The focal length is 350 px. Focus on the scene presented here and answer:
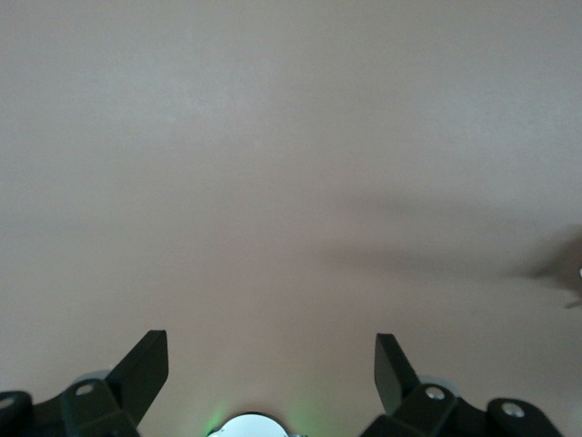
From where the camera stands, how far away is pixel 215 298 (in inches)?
24.52

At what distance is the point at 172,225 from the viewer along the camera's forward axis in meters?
0.595

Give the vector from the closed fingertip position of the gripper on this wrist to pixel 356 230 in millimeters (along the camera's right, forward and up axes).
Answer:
(114, 424, 48)

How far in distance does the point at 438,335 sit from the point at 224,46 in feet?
1.969

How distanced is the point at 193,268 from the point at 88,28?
0.406 metres

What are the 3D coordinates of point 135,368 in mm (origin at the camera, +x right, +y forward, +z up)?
(-55, 123, -51)

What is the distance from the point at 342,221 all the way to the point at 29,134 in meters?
0.531

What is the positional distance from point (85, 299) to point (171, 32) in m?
0.478

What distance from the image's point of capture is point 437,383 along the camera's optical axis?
25.42 inches

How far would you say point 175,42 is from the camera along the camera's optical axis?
532 mm

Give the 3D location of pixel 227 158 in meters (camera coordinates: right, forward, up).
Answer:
(-0.106, 0.568, 0.102)

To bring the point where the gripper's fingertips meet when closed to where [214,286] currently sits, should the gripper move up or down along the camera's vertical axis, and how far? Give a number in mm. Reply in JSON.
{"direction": "down", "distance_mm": 50}

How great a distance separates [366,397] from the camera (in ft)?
2.159

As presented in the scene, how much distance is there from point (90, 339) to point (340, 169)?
549mm

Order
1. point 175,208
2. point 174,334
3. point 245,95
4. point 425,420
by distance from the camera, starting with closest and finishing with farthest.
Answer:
point 425,420, point 245,95, point 175,208, point 174,334

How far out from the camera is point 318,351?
64.0 centimetres

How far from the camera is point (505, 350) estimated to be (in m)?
0.628

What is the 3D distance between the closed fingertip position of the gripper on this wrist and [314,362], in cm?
52.2

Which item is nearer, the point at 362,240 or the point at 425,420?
the point at 425,420

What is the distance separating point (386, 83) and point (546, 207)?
13.10 inches

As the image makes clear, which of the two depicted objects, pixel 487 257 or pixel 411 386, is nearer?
pixel 411 386

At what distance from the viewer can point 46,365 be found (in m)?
0.663

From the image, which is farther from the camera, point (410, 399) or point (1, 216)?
point (1, 216)

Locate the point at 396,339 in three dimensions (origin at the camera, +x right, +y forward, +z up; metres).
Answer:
(0.185, 0.629, -0.209)

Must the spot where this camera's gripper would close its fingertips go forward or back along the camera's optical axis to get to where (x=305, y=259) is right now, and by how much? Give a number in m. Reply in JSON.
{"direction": "forward", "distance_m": 0.438}

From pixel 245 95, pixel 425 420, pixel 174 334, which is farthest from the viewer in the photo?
pixel 174 334

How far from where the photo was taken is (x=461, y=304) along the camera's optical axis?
612 mm
